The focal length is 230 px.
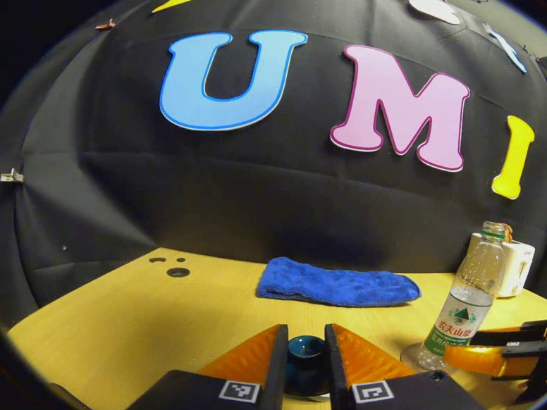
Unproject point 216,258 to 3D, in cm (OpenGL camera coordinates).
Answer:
(-15.7, -16.0, -58.5)

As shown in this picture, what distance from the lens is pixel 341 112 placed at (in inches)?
16.58

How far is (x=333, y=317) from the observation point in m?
0.332

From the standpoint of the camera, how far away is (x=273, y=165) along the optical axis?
46.9 cm

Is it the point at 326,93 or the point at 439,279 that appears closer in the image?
the point at 326,93

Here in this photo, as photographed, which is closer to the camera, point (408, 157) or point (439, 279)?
point (408, 157)

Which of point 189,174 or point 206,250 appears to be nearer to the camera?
point 189,174

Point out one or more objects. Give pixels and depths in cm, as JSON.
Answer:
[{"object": "dark blue lid", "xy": [304, 352], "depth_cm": 10.2}, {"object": "table", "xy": [132, 332], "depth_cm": 22.6}, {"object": "bottle", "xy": [467, 296], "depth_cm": 15.0}]

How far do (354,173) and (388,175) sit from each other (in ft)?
0.260

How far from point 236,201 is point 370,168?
0.306 metres

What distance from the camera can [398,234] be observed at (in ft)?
1.594

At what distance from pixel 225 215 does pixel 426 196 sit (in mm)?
482

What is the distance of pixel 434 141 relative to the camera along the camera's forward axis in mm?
405

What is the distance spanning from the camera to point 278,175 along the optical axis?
474mm

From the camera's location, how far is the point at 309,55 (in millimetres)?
390

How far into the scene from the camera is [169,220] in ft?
1.769

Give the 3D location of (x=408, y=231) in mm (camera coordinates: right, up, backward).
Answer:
(332, -69, -482)

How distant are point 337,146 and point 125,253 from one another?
67.2cm
